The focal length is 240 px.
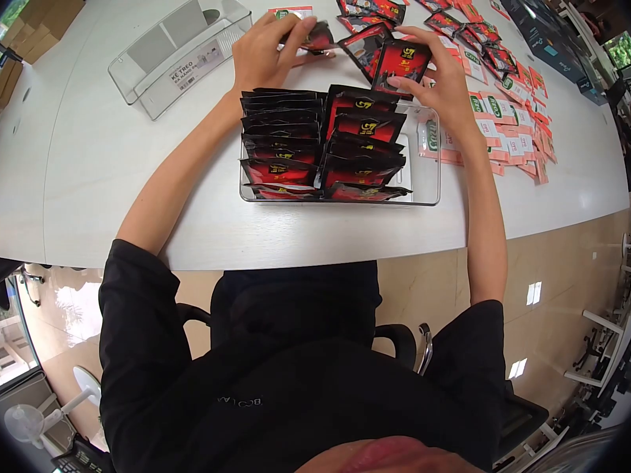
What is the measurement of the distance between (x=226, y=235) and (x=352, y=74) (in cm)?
28.3

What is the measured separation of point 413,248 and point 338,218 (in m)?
0.112

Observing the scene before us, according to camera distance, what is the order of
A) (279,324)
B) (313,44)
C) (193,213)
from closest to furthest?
(313,44), (193,213), (279,324)

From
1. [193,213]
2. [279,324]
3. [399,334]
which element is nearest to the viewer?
[193,213]

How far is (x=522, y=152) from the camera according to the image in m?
0.294

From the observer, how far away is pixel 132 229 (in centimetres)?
22.1

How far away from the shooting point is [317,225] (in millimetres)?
292

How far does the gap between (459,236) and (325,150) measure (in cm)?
24.2

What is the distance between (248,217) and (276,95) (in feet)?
0.490

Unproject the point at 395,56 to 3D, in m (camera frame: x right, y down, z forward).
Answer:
(0.101, -0.220, 0.227)

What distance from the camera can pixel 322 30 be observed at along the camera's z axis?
19.7 centimetres

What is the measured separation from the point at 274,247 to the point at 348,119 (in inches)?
6.67

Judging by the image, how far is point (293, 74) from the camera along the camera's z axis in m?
0.290

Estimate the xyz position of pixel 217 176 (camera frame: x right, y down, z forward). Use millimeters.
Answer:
(-121, -72, 277)

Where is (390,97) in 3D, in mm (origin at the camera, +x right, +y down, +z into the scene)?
(72, -131, 196)

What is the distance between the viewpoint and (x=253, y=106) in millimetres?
190

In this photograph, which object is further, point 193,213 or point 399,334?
point 399,334

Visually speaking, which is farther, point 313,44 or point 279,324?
point 279,324

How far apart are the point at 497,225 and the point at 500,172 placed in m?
0.120

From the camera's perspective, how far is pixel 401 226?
30.4 cm

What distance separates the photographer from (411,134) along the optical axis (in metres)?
0.296

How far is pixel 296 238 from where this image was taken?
0.959ft
